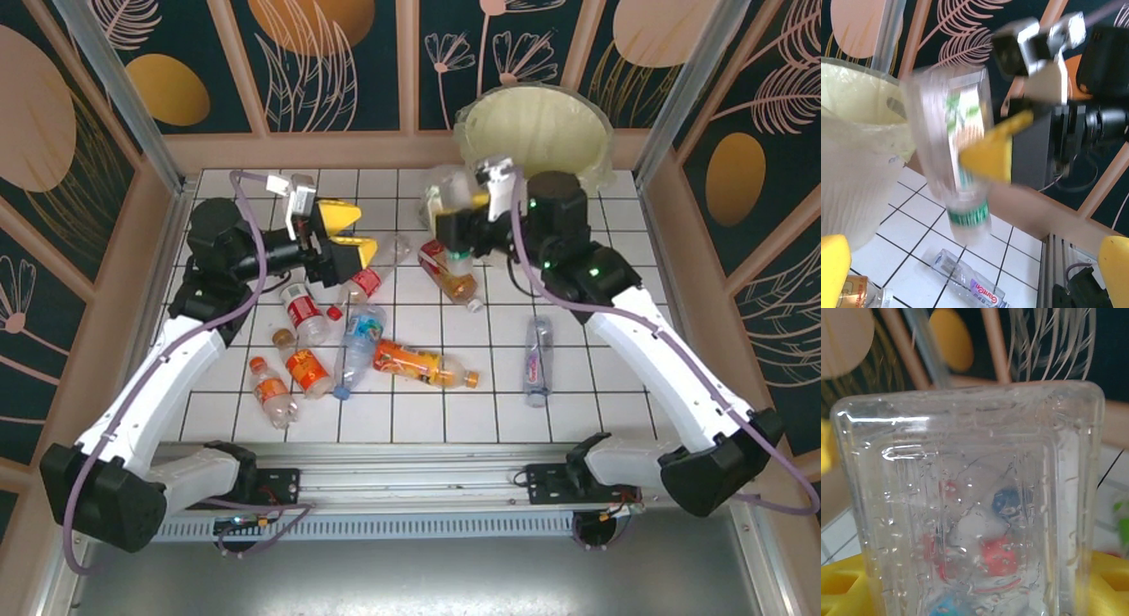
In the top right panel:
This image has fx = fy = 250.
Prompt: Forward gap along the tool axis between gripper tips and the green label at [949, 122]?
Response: About 10.2 cm.

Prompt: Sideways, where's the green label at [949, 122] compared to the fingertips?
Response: Left 1.7 cm.

